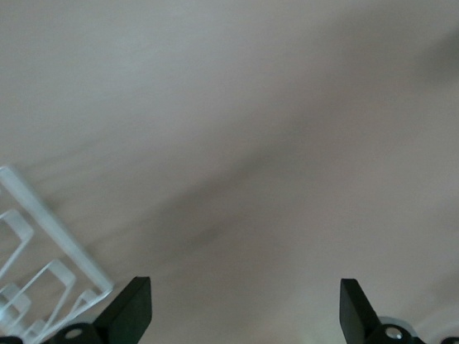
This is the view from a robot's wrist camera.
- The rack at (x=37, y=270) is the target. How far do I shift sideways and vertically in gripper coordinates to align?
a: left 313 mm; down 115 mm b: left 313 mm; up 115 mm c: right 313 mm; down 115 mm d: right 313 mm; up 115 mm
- a
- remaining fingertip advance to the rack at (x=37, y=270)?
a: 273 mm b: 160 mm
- a
